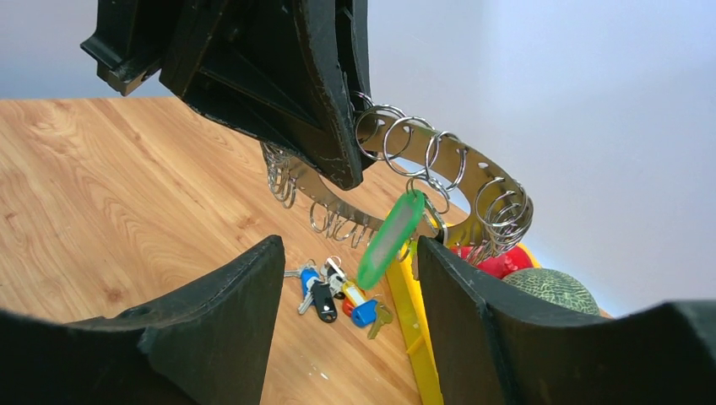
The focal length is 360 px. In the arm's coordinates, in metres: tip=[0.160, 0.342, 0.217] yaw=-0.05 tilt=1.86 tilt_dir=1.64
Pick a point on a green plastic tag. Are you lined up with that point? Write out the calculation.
Green plastic tag: at (404, 218)
Where the gripper would land if it went straight down: below the image
Gap right in the image ≈ 0.021 m
Gap up in the image ≈ 0.004 m
Image right, in the arm's axes = (cos(yaw), sin(yaw)) = (cos(-0.05), sin(-0.05)) = (0.999, -0.050)
Image up, in the arm's axes = (-sin(yaw), cos(yaw)) = (0.050, 0.999)
Move = gap right × image right + gap up × image up = 0.021 × (0.999, -0.050) + 0.004 × (0.050, 0.999) = (0.021, 0.003) m
New position = tip + move = (0.160, 0.342) + (0.021, 0.003) = (0.181, 0.345) m
Distance to move = √(0.021² + 0.003²) = 0.021 m
Lined up (within 0.02 m)? 0.021 ≥ 0.02, so no
